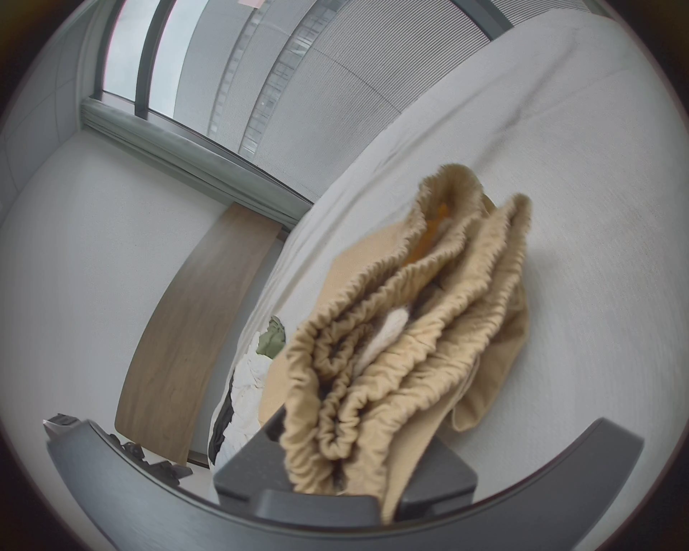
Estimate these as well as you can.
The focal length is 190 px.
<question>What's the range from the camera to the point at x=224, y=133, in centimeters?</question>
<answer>It's 83.7 centimeters away.</answer>
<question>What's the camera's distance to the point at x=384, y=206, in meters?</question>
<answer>I'd estimate 0.265 meters.</answer>
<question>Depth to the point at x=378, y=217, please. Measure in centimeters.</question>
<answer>Around 26.2 centimeters.</answer>
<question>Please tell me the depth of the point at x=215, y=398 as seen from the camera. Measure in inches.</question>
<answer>Roughly 26.5 inches.</answer>
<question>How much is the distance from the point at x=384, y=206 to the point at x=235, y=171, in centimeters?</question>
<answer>Looks like 107.9 centimeters.</answer>
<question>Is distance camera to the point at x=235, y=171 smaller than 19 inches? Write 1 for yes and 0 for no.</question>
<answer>0</answer>
